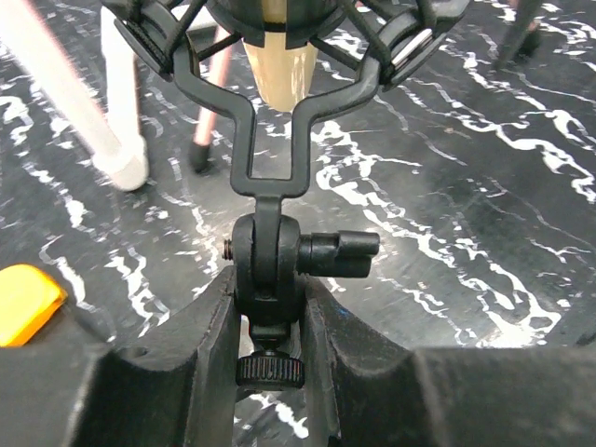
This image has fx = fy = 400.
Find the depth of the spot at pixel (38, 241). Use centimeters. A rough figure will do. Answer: 35 cm
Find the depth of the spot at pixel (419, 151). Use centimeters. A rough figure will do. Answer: 37 cm
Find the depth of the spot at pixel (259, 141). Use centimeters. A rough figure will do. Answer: 38 cm
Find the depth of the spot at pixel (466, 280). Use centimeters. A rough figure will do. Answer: 32 cm
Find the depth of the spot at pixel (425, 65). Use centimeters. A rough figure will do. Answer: 41 cm
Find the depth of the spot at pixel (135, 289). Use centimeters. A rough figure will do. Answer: 33 cm
